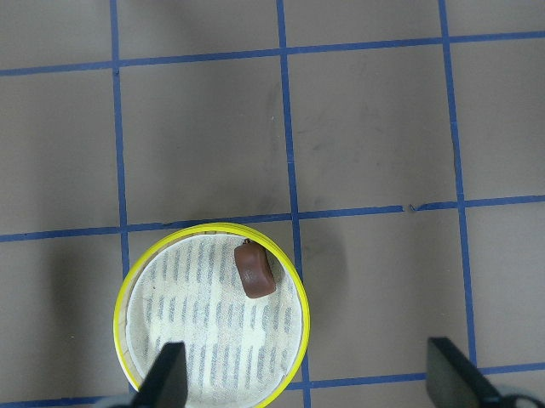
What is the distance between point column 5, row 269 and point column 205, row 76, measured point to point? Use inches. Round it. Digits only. 16
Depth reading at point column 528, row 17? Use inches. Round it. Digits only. 23
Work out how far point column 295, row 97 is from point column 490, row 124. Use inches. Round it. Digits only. 11
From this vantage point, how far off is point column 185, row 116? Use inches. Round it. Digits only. 22
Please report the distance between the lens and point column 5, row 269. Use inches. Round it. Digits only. 22
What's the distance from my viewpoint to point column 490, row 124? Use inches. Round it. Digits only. 22
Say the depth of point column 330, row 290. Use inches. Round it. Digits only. 22
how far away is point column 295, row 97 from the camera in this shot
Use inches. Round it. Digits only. 22
